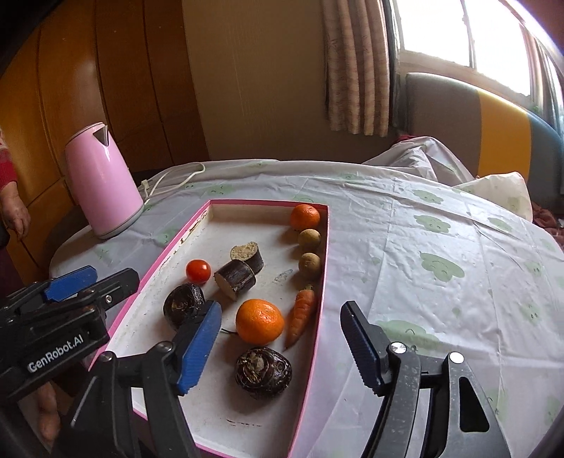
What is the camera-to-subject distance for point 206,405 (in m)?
0.13

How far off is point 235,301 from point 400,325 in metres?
0.17

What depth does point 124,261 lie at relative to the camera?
11.25 inches

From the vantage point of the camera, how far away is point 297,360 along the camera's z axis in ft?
0.53

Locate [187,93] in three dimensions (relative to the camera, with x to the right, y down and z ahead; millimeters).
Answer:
(-708, -1166, 1244)

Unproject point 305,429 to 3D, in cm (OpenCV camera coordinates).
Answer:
(1.8, 13.5, 11.6)

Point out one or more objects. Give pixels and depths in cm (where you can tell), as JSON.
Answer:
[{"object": "pink electric kettle", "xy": [102, 183], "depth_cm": 30.7}, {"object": "sofa", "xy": [494, 123]}, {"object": "carrot", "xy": [300, 315], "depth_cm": 18.2}, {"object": "tomato", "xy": [198, 271], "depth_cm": 22.2}, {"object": "pink-rimmed white tray", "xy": [319, 317], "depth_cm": 16.2}]

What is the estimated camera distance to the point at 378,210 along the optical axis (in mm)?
325

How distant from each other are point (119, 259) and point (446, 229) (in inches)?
21.22

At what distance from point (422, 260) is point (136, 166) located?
57.25 inches

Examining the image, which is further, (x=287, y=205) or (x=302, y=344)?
(x=287, y=205)

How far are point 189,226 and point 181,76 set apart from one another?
1.60 metres

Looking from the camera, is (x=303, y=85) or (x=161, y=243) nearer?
(x=161, y=243)

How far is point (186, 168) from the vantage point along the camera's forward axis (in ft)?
1.85

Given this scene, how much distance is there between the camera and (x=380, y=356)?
0.07 metres

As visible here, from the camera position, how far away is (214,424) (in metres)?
0.12

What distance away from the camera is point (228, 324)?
0.19 m

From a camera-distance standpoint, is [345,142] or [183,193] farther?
[345,142]
